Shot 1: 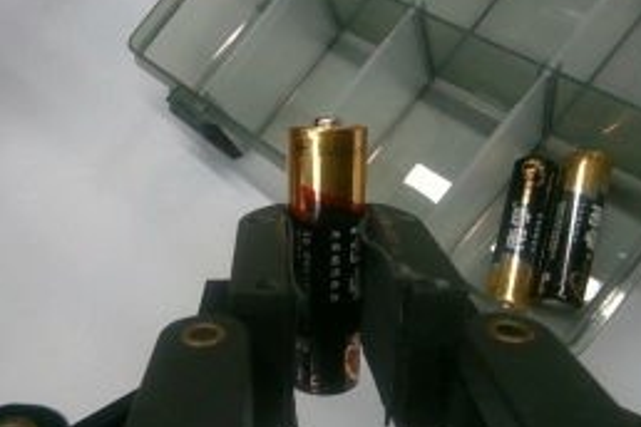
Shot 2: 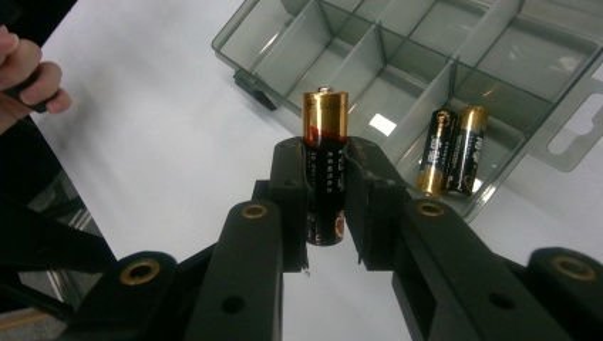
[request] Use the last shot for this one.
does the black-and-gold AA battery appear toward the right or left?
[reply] Right
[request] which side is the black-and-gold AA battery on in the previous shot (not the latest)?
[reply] Right
